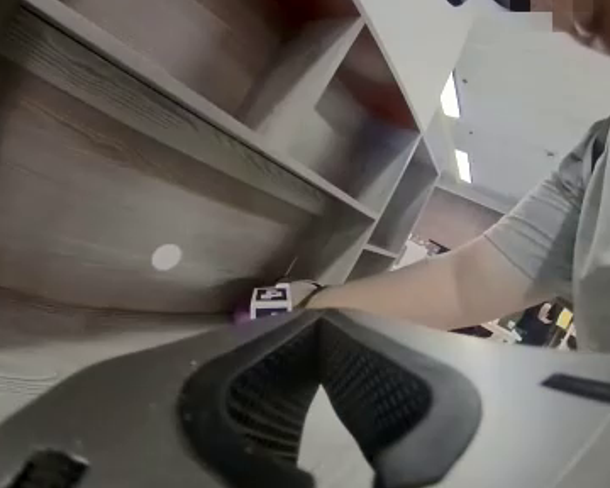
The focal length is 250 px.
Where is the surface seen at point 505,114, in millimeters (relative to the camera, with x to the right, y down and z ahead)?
(2166, -1264, 2073)

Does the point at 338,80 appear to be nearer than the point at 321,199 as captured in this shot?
Yes

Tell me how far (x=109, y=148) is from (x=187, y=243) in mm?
188

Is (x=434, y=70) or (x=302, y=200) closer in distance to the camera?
(x=302, y=200)

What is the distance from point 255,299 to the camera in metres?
0.421

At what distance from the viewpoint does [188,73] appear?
251mm

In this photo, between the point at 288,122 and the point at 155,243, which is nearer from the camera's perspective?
the point at 288,122

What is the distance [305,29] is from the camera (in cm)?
27.7

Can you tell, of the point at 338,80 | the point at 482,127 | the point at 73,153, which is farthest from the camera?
the point at 482,127

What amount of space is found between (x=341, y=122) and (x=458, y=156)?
3.486 meters

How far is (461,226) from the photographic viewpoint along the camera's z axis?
14.949 ft

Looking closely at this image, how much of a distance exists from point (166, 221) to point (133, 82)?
19.5cm

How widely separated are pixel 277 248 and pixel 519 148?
3518 mm

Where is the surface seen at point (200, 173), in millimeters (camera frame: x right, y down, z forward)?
(-149, -96, 337)

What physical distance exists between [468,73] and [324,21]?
254.4 centimetres

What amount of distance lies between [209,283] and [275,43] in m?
0.427

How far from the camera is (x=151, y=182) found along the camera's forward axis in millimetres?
297

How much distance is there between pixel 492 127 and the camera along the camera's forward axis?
2437 mm

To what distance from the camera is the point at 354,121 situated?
0.506 metres

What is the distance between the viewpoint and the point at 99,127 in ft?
0.716

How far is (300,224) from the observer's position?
21.86 inches

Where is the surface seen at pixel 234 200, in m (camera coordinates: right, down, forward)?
(-0.115, -0.068, 0.404)

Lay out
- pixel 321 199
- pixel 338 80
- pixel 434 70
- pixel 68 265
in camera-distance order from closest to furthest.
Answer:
pixel 68 265
pixel 338 80
pixel 321 199
pixel 434 70
